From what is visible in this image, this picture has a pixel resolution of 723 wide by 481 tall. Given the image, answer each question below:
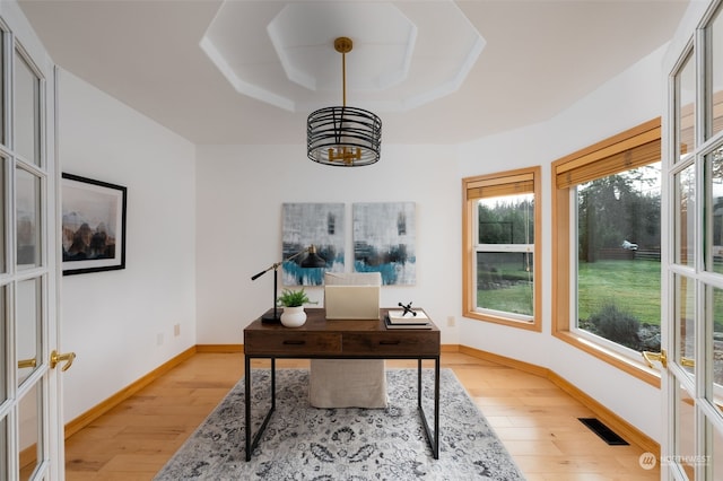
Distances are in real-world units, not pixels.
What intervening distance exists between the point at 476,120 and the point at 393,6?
154 centimetres

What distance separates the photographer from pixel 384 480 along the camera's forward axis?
1.66 metres

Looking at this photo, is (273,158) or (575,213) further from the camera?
(273,158)

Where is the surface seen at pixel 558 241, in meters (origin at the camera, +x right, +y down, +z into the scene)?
(1.76, 0.01, 2.77)

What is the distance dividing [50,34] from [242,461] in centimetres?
259

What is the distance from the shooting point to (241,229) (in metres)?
3.59

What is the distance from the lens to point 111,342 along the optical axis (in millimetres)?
2465

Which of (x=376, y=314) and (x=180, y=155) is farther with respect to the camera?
(x=180, y=155)

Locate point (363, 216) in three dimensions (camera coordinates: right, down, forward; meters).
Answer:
(0.02, -0.28, 3.53)

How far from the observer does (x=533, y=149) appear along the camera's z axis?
9.84 feet

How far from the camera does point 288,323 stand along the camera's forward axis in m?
1.87

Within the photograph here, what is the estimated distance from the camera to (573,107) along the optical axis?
101 inches

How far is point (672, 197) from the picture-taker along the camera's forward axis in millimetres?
1089

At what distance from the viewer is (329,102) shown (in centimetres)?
267

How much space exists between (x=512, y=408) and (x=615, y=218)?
1630 mm

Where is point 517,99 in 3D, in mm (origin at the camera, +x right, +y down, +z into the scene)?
(1241, -1115, 2467)

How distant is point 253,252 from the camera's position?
3.58 meters

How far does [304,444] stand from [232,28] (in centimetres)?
252

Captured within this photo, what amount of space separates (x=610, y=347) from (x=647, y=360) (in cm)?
152

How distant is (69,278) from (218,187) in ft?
5.63

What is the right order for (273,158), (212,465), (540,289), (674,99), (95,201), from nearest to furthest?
(674,99) < (212,465) < (95,201) < (540,289) < (273,158)

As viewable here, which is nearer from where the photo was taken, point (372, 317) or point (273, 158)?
point (372, 317)

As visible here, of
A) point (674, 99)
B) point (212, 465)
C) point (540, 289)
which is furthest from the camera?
point (540, 289)
